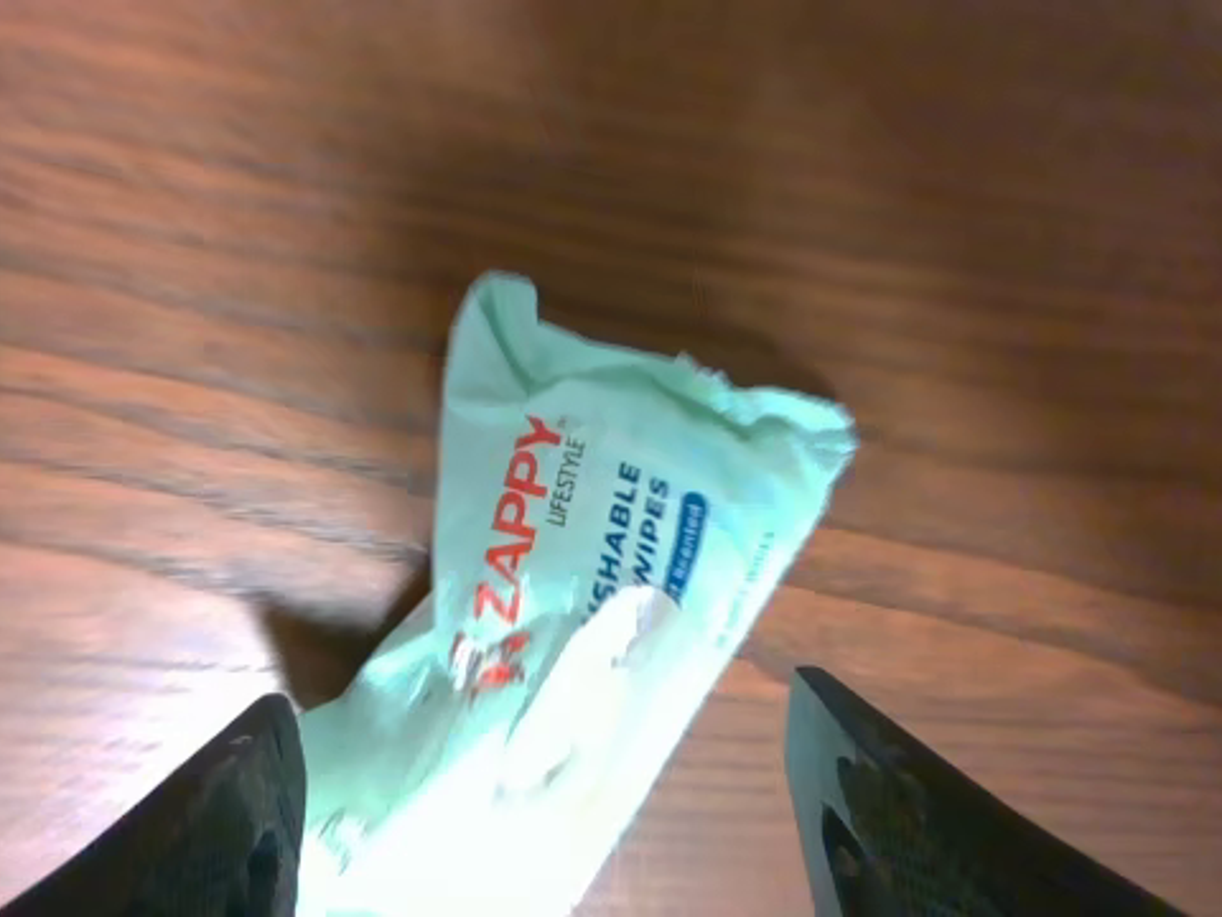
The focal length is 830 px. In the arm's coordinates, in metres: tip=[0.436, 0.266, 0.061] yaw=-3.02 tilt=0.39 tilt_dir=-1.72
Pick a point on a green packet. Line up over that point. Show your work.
Green packet: pixel (640, 475)
Where the gripper would land: (492, 644)
Offset right in the picture: about 0.024 m
Offset up in the picture: about 0.029 m
Picture right, in the arm's axes = (cos(yaw), sin(yaw)) = (cos(-3.02), sin(-3.02)) = (-0.993, -0.121)
Picture up, in the arm's axes = (-sin(yaw), cos(yaw)) = (0.121, -0.993)
Move = offset right * picture right + offset up * picture up = 0.024 * (-0.993, -0.121) + 0.029 * (0.121, -0.993) = (-0.020, -0.032) m
New position = tip + move = (0.436, 0.266) + (-0.020, -0.032) = (0.416, 0.234) m
Distance to move = sqrt((-0.020)^2 + (-0.032)^2) = 0.038 m
Lined up already (within 0.02 m)? 0.038 >= 0.02, so no
